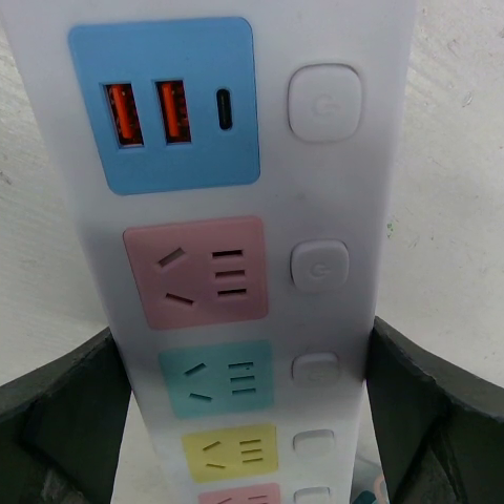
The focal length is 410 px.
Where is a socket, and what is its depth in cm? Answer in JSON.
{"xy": [198, 272], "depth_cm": 10.4}
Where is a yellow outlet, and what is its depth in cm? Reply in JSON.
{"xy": [243, 452], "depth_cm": 15.0}
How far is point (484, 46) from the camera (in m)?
0.110
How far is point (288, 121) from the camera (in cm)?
8.7
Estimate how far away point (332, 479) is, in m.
0.170
